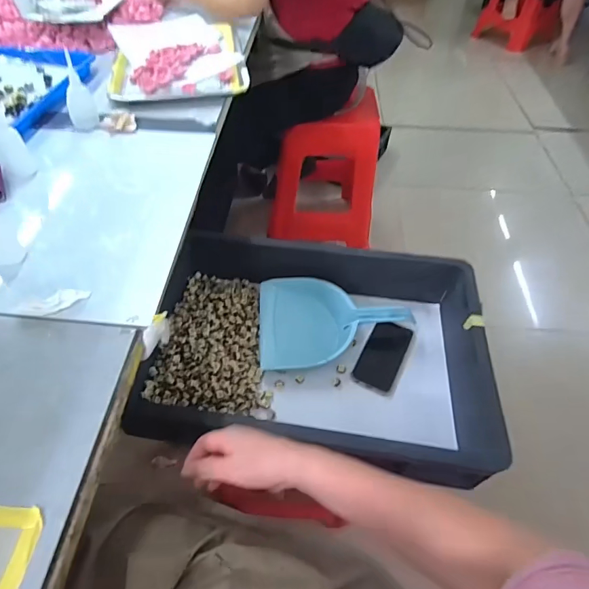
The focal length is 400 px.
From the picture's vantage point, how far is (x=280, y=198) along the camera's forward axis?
56.58 inches

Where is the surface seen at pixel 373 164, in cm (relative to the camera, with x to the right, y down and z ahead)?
(24.7, -41.2, 137.6)

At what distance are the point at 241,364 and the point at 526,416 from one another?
3.292ft

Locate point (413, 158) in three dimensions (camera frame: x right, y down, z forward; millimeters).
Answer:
(529, -606, 1954)

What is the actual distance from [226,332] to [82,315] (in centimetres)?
36.6

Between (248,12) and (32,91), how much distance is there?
0.53 m

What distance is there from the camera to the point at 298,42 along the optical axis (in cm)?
111.3

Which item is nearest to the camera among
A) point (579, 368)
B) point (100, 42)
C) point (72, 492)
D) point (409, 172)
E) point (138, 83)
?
point (72, 492)

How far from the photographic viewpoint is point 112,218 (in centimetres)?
52.5

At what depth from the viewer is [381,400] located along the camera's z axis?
722 mm

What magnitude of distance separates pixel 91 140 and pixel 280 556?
2.152 feet

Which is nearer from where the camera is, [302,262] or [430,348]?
[430,348]

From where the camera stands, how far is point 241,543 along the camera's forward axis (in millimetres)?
395

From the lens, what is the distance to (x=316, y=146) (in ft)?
4.49

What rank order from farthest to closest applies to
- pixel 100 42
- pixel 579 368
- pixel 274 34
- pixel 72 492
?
pixel 579 368 > pixel 274 34 > pixel 100 42 > pixel 72 492

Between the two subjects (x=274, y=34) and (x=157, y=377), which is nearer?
(x=157, y=377)

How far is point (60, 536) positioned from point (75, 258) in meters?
0.31

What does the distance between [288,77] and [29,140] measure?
0.78 metres

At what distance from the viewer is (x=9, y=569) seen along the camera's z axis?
26.5 centimetres

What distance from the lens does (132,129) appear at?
0.67 m

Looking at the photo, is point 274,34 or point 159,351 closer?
point 159,351

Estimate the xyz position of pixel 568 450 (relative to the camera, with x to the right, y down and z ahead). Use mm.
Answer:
(770, 448, 1180)

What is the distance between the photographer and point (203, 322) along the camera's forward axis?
0.76 m
